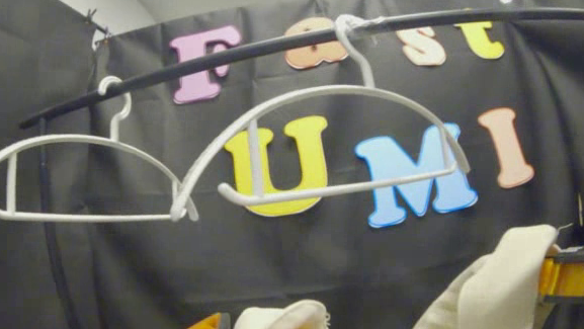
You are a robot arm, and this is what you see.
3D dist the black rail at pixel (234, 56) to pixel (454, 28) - 109.0 centimetres
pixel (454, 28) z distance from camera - 103.3 centimetres
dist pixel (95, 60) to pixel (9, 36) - 54.4 centimetres
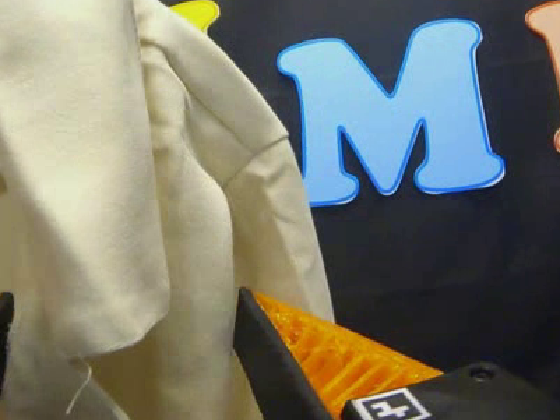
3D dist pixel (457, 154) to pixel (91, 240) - 64.6 centimetres
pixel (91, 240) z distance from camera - 9.0 centimetres
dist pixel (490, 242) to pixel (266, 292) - 58.5 centimetres
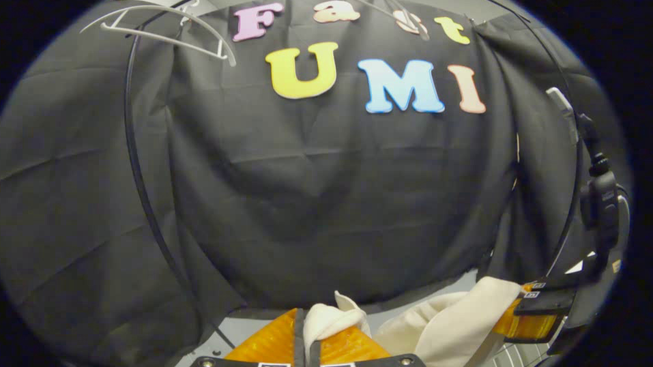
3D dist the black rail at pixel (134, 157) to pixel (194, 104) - 57.9 centimetres
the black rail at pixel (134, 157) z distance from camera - 28.0 centimetres
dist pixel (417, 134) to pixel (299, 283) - 80.5 centimetres
